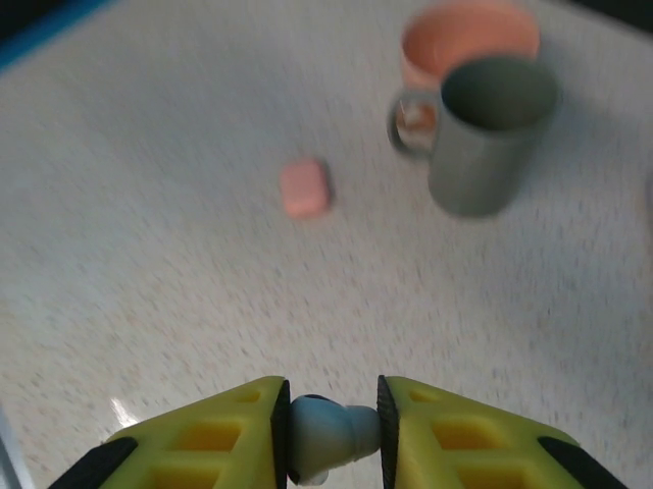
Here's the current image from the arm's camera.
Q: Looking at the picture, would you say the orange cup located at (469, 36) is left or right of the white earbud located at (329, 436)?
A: right
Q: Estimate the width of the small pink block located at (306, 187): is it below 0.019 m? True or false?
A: false
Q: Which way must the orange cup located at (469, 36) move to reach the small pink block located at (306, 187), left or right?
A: left
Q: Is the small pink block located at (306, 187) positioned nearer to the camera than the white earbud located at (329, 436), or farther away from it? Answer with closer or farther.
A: farther
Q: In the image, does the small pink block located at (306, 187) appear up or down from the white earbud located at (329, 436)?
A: up
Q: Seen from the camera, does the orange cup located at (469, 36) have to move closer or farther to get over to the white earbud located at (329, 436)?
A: closer
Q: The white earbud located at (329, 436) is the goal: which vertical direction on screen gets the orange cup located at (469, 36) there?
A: down
